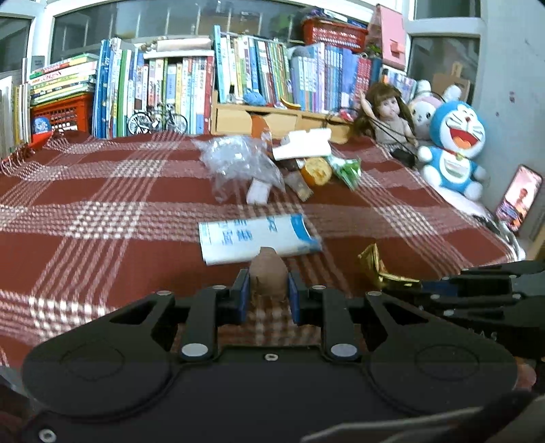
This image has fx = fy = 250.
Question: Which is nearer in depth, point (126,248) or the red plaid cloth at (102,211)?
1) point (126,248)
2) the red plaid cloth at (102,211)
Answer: 1) point (126,248)

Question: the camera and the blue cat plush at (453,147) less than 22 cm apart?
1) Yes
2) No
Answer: 2) No

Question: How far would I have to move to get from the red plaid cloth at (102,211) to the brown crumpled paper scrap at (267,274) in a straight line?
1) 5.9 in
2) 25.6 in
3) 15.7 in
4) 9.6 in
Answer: 4) 9.6 in

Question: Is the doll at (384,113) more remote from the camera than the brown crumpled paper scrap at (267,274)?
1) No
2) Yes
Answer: 2) Yes

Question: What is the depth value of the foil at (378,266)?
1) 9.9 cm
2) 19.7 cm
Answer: 2) 19.7 cm

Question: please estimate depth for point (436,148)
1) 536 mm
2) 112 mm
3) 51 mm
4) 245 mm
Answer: 1) 536 mm

